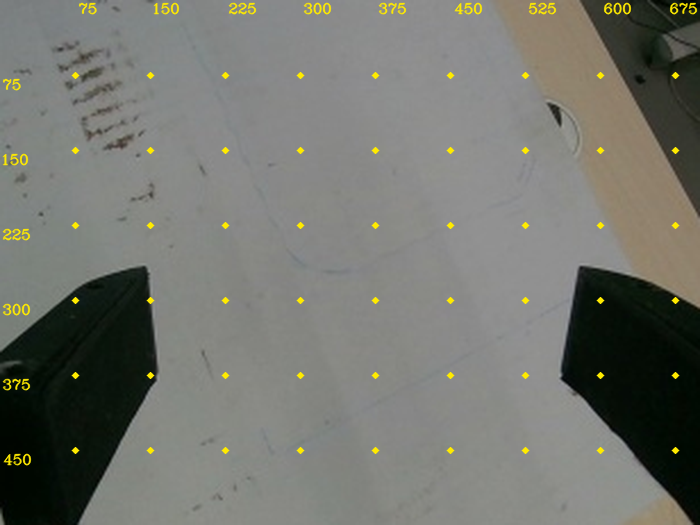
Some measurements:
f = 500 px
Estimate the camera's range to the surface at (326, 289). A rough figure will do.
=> ~0.28 meters.
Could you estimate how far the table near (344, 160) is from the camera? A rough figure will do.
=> ~0.30 meters.
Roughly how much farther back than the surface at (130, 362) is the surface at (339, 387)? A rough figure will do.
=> ~0.19 meters.
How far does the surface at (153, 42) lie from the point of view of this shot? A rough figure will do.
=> ~0.28 meters.
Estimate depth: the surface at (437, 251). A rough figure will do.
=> ~0.30 meters.
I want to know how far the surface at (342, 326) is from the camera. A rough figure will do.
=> ~0.28 meters.
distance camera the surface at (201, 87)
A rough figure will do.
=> ~0.29 meters.
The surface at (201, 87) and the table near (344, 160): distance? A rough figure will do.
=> ~0.09 meters.
